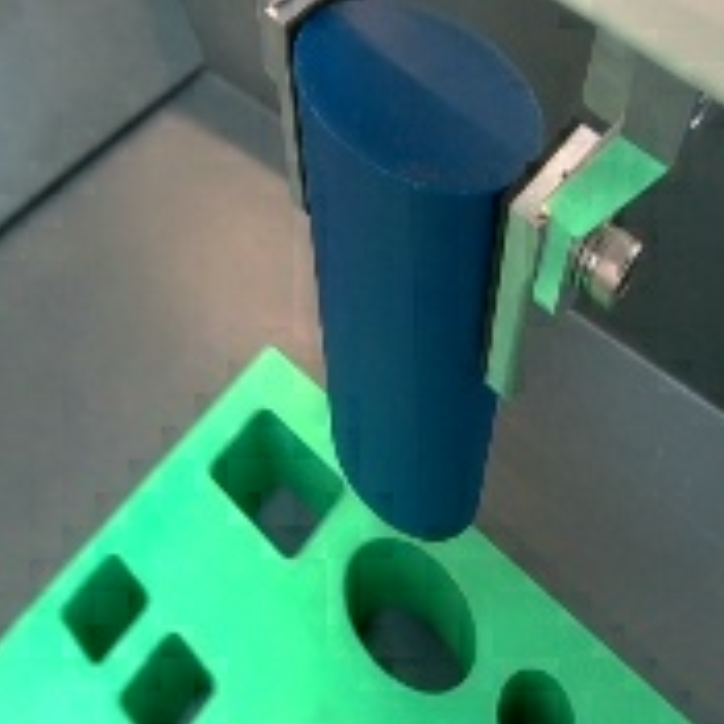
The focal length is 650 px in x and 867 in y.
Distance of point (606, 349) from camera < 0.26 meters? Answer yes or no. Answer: No.
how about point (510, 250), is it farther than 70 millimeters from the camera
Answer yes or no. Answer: Yes.
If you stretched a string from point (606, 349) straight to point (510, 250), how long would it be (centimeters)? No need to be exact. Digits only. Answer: 26
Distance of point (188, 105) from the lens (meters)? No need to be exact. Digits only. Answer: 0.50
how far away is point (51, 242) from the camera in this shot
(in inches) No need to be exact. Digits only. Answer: 17
